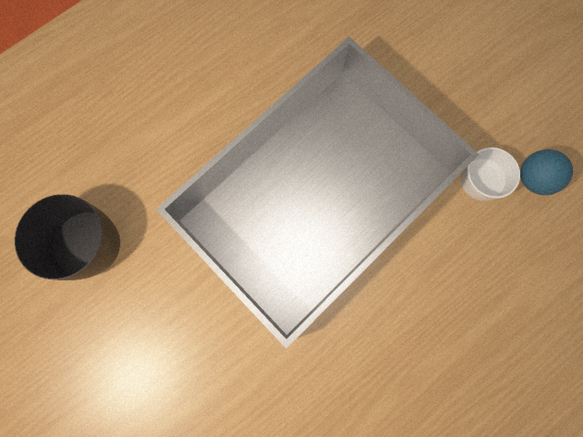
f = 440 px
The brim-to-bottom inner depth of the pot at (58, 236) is 7.9cm.
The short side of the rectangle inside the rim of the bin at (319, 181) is 22.8cm.
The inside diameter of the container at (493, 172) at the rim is 7.1cm.
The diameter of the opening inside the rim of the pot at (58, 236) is 10.9cm.
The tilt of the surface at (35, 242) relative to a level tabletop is 85°.
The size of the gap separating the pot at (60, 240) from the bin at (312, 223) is 7.3cm.
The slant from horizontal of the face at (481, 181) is 0°.
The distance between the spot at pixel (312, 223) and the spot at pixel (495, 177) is 28.5cm.
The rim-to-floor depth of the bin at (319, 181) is 8.0cm.
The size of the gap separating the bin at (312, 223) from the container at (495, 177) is 0.4cm.
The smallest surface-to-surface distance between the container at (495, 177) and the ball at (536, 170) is 0.7cm.
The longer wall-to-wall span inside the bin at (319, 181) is 34.3cm.
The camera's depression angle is 79°.
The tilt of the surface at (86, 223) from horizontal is 0°.
